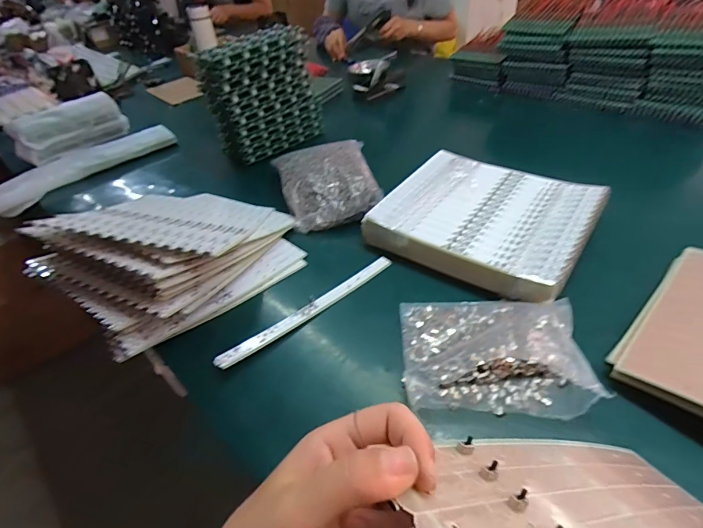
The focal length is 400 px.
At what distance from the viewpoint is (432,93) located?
1.21 meters

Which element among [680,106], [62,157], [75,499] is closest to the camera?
[680,106]

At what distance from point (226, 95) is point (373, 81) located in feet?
1.62

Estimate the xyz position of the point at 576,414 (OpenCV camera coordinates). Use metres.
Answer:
(0.227, 0.152, 0.401)

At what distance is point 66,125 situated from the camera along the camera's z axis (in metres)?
1.04

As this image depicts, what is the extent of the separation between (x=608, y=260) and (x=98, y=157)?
1375 mm

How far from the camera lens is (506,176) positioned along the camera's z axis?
0.69 metres

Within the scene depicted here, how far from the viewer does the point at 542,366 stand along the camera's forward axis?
0.45m

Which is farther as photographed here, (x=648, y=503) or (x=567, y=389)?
(x=567, y=389)

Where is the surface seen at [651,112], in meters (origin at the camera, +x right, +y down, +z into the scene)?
(0.696, -0.352, 0.919)

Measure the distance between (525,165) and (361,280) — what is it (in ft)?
2.63

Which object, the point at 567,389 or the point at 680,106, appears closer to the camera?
the point at 567,389

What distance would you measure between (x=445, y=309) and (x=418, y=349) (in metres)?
0.08

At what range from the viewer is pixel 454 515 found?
157 mm

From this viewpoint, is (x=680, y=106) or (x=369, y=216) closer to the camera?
(x=369, y=216)

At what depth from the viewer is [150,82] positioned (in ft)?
4.92

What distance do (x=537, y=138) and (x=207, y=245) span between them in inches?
38.21

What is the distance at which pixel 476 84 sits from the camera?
1.15 metres

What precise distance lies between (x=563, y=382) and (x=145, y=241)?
0.52 m

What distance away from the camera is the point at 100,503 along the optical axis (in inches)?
43.34

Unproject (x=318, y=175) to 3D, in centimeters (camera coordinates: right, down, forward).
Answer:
(-6.0, -15.9, 71.1)

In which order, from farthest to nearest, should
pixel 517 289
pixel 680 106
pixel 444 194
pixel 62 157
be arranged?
pixel 62 157 > pixel 680 106 > pixel 444 194 > pixel 517 289

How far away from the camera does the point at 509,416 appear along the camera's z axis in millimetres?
418
